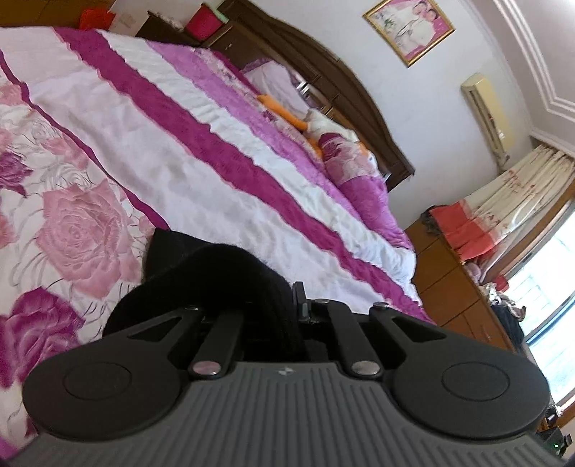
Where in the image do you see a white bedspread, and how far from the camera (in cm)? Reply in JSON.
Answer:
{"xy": [119, 119], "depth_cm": 33.4}

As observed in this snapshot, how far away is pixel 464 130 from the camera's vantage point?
2.03 meters

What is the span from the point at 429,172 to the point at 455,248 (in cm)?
75.9

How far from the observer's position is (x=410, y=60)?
175.2cm

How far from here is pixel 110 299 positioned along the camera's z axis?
0.18m

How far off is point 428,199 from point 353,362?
275.6cm

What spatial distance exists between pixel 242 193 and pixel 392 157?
202.4 centimetres

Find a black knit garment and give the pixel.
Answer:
[215, 272]

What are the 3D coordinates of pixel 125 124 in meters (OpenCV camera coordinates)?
(-0.247, -0.156, 0.339)

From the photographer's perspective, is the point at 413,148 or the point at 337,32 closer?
the point at 337,32

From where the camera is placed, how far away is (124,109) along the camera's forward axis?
36.4cm

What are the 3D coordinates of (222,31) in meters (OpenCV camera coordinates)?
(-0.463, -1.402, 1.536)

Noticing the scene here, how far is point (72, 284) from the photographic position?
0.519 ft

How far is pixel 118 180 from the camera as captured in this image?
0.887 ft

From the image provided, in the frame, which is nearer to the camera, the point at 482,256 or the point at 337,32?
the point at 337,32

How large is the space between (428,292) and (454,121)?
1.55 meters

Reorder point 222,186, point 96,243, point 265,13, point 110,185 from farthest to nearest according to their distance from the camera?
point 265,13 → point 222,186 → point 110,185 → point 96,243

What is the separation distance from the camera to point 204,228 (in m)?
0.34

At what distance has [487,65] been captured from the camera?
1.66 m
